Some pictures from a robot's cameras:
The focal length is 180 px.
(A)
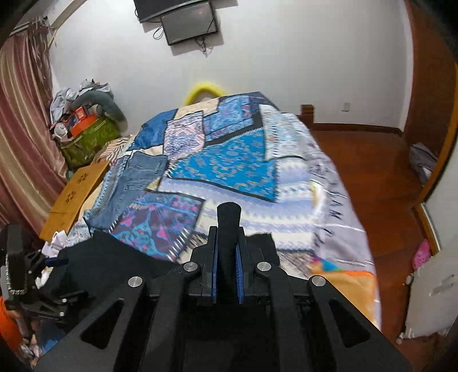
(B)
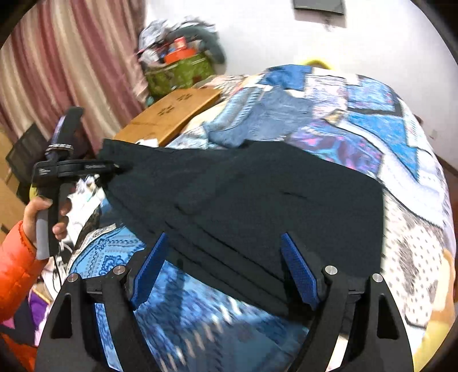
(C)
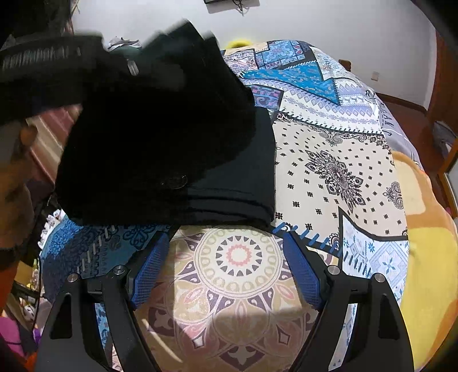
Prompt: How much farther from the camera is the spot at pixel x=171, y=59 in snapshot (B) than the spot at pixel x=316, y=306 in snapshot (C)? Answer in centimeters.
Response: 110.4 cm.

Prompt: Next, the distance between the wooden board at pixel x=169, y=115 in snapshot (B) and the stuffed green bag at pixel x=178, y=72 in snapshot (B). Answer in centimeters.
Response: ~93.1 cm.

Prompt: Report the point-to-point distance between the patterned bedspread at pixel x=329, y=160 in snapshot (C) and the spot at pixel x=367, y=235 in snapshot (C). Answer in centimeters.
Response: ~11.4 cm.

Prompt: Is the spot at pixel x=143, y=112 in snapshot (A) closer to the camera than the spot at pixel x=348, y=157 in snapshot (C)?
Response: No.

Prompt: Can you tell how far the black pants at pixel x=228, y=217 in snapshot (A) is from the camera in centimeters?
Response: ~12.0 cm.

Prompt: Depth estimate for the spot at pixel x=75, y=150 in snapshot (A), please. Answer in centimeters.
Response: ~125.5 cm.

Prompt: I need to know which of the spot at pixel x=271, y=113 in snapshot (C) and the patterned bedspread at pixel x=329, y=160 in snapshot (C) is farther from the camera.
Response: The spot at pixel x=271, y=113 in snapshot (C).

